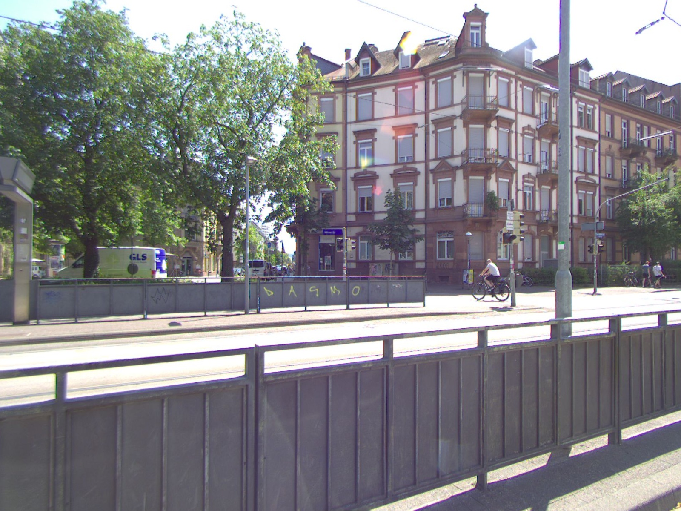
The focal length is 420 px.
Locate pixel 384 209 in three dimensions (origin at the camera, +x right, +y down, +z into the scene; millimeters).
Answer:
(2938, -2905, 27470)

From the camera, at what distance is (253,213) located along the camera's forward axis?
65.2 feet

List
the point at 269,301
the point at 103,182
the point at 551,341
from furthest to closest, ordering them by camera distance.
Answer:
the point at 103,182, the point at 269,301, the point at 551,341

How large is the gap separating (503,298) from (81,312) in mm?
14662

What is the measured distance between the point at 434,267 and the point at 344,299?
1923cm

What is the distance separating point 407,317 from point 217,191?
44.7ft

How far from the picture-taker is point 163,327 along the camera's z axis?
29.3 ft

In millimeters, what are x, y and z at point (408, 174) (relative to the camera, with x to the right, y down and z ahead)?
(5285, -6001, 32315)

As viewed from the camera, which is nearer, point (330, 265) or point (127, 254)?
point (127, 254)

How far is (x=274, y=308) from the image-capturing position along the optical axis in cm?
1227

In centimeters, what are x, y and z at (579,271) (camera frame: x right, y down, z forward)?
(1694, 105, 2902)

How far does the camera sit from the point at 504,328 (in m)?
9.42

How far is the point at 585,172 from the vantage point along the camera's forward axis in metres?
35.5

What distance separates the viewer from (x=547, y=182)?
109 ft

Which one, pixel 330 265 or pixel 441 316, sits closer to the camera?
pixel 441 316

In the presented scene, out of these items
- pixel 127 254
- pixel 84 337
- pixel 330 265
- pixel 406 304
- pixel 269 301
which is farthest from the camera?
pixel 330 265

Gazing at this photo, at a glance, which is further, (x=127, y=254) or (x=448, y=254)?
(x=448, y=254)

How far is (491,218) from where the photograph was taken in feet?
95.1

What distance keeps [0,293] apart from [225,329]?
4864mm

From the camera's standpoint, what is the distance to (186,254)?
2587 inches

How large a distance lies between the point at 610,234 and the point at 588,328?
33915 mm

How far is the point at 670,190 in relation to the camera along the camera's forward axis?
32.2m

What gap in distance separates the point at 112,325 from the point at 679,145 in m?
10.0
